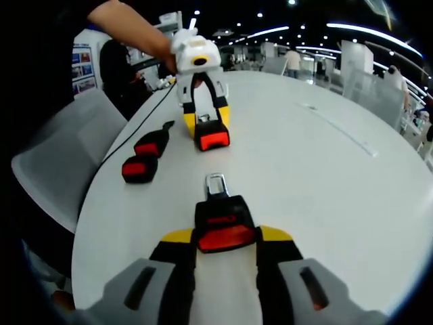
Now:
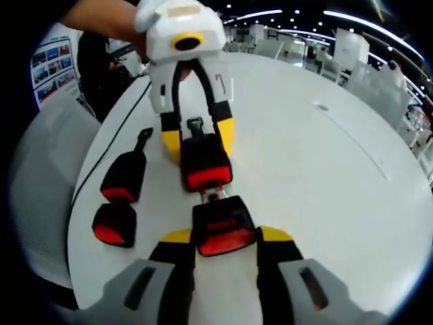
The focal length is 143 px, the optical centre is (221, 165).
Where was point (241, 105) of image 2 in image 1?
[242, 107]
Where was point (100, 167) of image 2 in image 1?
[129, 144]
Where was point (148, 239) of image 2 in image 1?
[164, 177]
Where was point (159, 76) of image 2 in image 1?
[182, 81]
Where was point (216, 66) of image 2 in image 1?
[217, 75]
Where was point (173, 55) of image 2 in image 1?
[192, 68]
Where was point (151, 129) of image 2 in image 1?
[173, 121]
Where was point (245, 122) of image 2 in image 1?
[243, 116]
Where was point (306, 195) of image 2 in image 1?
[283, 153]
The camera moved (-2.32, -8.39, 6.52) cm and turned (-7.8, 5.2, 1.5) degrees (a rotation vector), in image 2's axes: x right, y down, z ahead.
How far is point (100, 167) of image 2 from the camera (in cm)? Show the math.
In image 1: (129, 144)
Lens distortion: too large to triangulate
Depth by eye ≈ 19.2 cm
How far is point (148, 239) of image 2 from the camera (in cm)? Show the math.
In image 1: (164, 177)
Lens distortion: too large to triangulate
Depth by eye ≈ 12.1 cm
